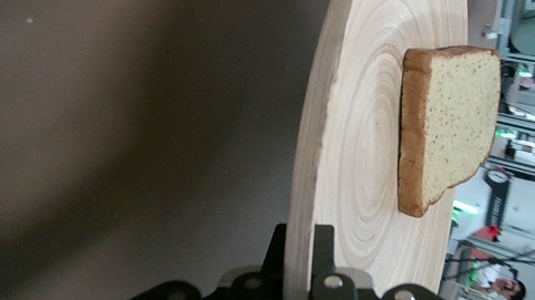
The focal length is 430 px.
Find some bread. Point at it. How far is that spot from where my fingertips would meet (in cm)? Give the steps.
Where the fingertips would meet: pixel (303, 250), depth ≈ 16.4 cm
Bread: pixel (451, 83), depth ≈ 29.9 cm
Forward = object depth - fingertip depth = 29.9 - 16.4 = 13.5 cm
Right of the fingertips ≈ 9.5 cm
Down from the fingertips ≈ -6.5 cm
Total distance = sqrt(forward^2 + right^2 + down^2) = sqrt(13.5^2 + 9.5^2 + (-6.5)^2) = 17.7 cm
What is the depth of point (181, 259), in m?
0.226
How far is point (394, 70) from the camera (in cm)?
26.2
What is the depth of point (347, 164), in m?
0.213
